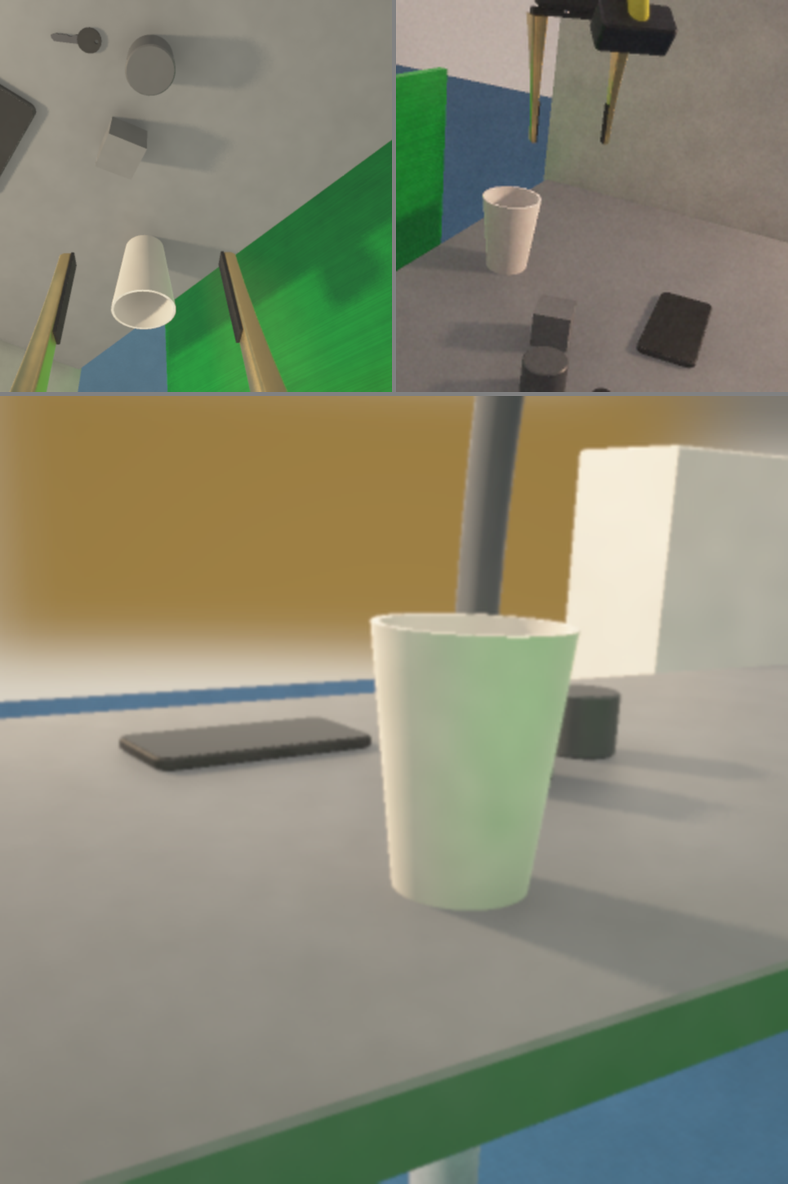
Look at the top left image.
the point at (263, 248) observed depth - 89.3 centimetres
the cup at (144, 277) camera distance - 42.8 centimetres
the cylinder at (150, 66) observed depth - 32.2 centimetres
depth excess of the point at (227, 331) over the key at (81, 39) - 49.8 centimetres
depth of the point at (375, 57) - 38.9 centimetres
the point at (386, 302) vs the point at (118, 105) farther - the point at (386, 302)
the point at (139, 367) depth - 221.7 centimetres
